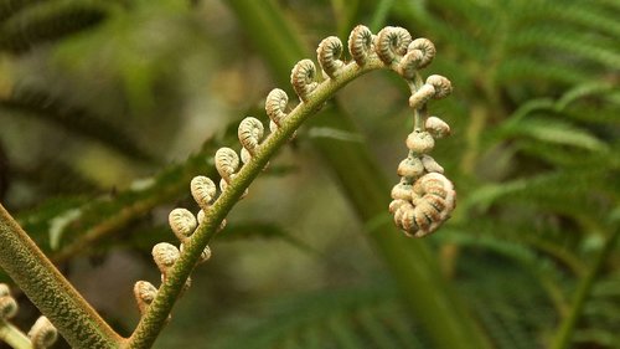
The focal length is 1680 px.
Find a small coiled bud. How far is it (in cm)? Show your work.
Location: (424, 205)
Endpoints: (402, 229), (450, 181)
Apparent size = √((450 − 402)² + (229 − 181)²) = 68 px
Real size ≈ 2.1 cm
Depth = focal length × real size ÷ apparent size = 1680 × 2.1 ÷ 68 = 51.9 cm
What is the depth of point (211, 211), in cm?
56.8
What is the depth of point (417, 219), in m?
0.521
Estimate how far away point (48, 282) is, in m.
0.576
